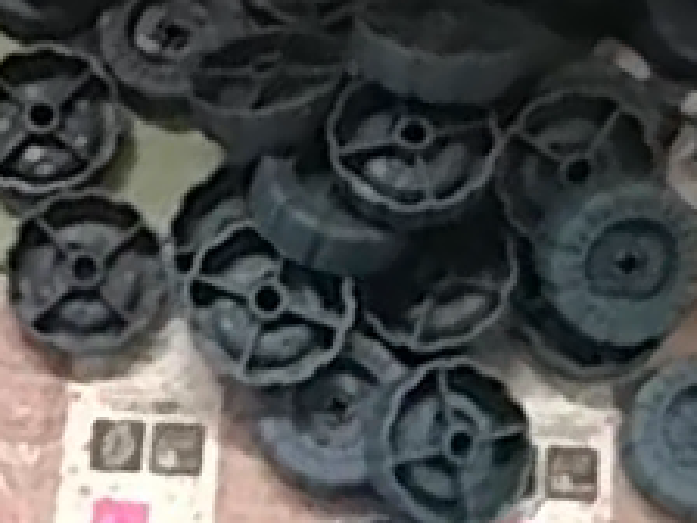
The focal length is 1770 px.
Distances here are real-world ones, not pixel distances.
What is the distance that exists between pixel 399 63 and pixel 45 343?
113 mm

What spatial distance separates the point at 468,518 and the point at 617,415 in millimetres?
46

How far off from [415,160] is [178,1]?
0.085 m

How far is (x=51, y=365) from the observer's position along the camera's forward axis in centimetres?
43.6

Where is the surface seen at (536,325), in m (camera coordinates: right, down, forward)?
(0.046, 0.016, 0.435)

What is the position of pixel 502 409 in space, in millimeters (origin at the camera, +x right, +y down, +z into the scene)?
(37, 35, 422)

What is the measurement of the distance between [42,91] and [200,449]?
9.9cm

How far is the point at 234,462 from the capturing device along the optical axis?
43.0 centimetres

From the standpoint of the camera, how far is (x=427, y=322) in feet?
1.394

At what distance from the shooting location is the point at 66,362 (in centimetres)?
43.6

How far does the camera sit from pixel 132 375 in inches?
17.20

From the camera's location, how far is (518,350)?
436mm

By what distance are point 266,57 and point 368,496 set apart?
0.359ft

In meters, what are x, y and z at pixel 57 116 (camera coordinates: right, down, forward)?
(-0.073, -0.036, 0.445)

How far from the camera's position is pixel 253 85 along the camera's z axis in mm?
426

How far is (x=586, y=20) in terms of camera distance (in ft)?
1.455

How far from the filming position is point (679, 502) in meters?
0.421
